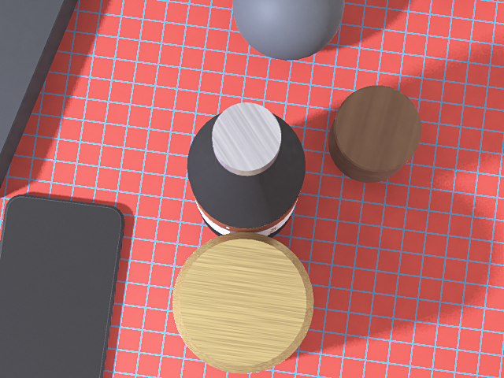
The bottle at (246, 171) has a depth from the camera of 56 cm.
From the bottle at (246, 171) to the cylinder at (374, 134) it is 20 cm.
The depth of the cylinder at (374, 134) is 74 cm.
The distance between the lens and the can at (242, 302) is 67 cm.
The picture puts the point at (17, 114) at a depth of 76 cm.
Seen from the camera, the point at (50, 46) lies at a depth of 78 cm.
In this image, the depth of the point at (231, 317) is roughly 67 cm.
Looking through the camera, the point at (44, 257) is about 77 cm away.
